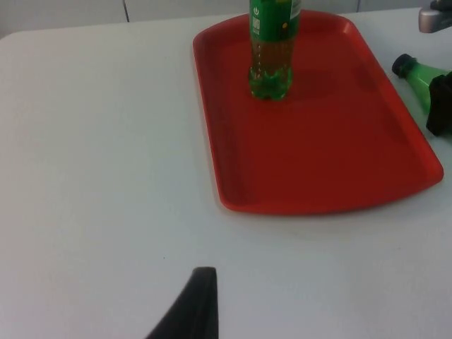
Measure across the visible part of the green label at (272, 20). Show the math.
Actual size ~ 5.6 cm
Opposite edges: (250, 20), (299, 20)
Apparent size = 299 - 250 = 49 px
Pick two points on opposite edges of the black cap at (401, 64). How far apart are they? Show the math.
Actual size ~ 2.4 cm
Opposite edges: (396, 60), (410, 70)
Apparent size = sqrt((410 - 396)**2 + (70 - 60)**2) = 17 px
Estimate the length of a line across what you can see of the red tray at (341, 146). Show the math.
Actual size ~ 25.6 cm
Opposite edges: (208, 128), (397, 95)
Apparent size = sqrt((397 - 208)**2 + (128 - 95)**2) = 192 px
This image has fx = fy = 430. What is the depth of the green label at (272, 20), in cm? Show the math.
Distance = focal length * actual size / apparent size = 430 * 5.6 / 49 = 49.1 cm
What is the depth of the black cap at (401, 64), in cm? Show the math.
Distance = focal length * actual size / apparent size = 430 * 2.4 / 17 = 60.7 cm
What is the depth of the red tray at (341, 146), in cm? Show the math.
Distance = focal length * actual size / apparent size = 430 * 25.6 / 192 = 57.3 cm
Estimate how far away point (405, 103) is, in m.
0.58
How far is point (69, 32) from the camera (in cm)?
70.8
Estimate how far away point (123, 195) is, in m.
0.49
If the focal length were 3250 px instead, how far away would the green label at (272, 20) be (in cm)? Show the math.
Distance = focal length * actual size / apparent size = 3250 * 5.6 / 49 = 371.4 cm
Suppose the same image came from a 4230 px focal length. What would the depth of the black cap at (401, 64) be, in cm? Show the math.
Distance = focal length * actual size / apparent size = 4230 * 2.4 / 17 = 597.2 cm
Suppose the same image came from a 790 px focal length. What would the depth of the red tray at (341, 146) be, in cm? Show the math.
Distance = focal length * actual size / apparent size = 790 * 25.6 / 192 = 105.3 cm
